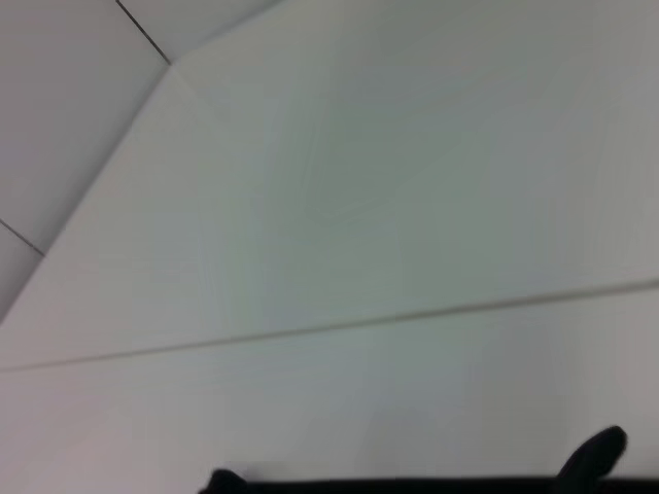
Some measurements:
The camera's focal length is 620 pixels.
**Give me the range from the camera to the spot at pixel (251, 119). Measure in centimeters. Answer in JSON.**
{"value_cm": 71.6}

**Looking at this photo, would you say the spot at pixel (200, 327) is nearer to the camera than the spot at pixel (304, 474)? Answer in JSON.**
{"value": false}

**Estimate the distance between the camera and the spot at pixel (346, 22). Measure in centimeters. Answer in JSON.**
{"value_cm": 74.2}

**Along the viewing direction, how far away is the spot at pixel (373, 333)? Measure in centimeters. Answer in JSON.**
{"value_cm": 38.5}

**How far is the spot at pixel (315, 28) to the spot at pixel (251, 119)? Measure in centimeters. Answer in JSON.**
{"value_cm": 16.3}

